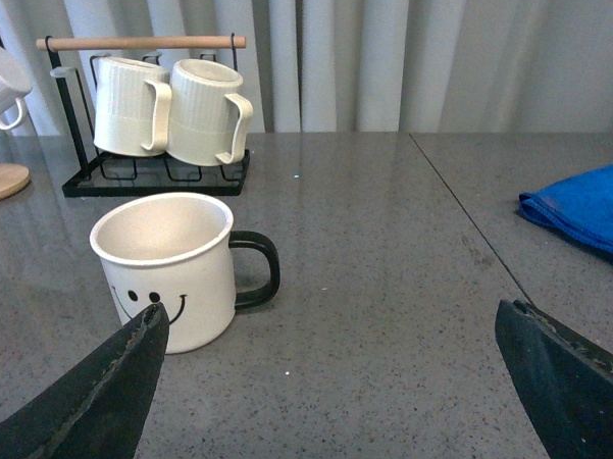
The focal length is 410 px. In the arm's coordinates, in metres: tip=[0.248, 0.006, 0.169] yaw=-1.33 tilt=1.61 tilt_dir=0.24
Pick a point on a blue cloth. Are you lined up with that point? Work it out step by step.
Blue cloth: at (572, 210)
Where the gripper would land, going straight down: below the picture
Gap right in the picture ≈ 0.289 m
Gap up in the picture ≈ 0.307 m
Picture right, in the arm's axes = (cos(yaw), sin(yaw)) = (cos(-1.33), sin(-1.33)) = (0.238, -0.971)
Picture up, in the arm's axes = (-sin(yaw), cos(yaw)) = (0.971, 0.238)
Move = gap right × picture right + gap up × picture up = 0.289 × (0.238, -0.971) + 0.307 × (0.971, 0.238) = (0.367, -0.208) m
New position = tip + move = (0.248, 0.006) + (0.367, -0.208) = (0.615, -0.202) m
Distance to move = √(0.367² + (-0.208)²) = 0.422 m
Lined up (within 0.02 m)? 0.422 ≥ 0.02, so no
